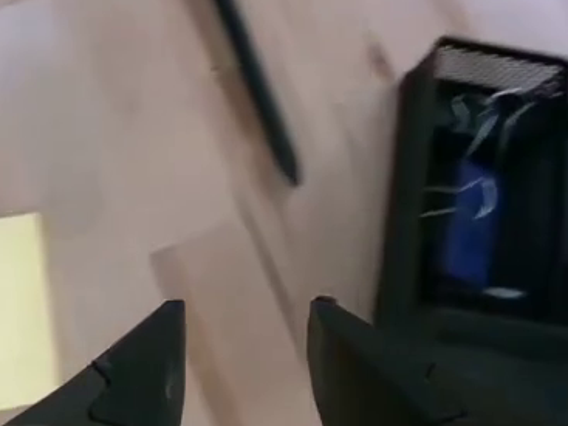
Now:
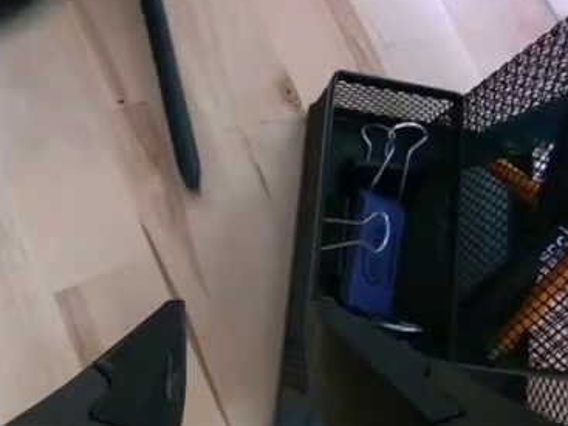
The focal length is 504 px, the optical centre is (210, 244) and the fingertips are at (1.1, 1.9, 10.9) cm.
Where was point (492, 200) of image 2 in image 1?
out of view
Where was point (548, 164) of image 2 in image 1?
out of view
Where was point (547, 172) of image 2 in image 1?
out of view
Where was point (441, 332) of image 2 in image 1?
[541, 298]
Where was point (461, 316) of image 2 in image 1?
[567, 281]
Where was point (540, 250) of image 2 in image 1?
out of view
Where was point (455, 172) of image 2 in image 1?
[560, 140]
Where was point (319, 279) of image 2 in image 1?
[415, 246]
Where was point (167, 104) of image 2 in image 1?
[251, 80]
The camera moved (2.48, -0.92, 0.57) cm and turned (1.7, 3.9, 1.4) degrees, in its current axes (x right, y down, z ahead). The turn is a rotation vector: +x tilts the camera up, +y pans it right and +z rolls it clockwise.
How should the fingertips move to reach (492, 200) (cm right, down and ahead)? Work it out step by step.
In image 1: out of view, so can't triangulate
Depth by eye ≈ 18.0 cm
Right of the camera = (x - centre x) · depth / focal length = (492 - 210) · 18.0 / 504 = 10.1 cm
Down from the camera = (y - centre y) · depth / focal length = (200 - 244) · 18.0 / 504 = -1.6 cm
From the fingertips = (right, down, depth) - fingertips = (10.1, -1.6, 18.0) - (1.1, 1.9, 10.9) = (9.0, -3.5, 7.1) cm
Between the fingers? no
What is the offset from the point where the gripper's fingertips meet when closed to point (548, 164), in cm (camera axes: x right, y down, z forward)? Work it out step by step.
In image 1: out of view, so can't triangulate
Depth by eye ≈ 15.9 cm
Right of the camera = (x - centre x) · depth / focal length = (548 - 210) · 15.9 / 504 = 10.7 cm
Down from the camera = (y - centre y) · depth / focal length = (164 - 244) · 15.9 / 504 = -2.5 cm
From the fingertips = (right, down, depth) - fingertips = (10.7, -2.5, 15.9) - (1.1, 1.9, 10.9) = (9.6, -4.4, 5.0) cm
Between the fingers? no
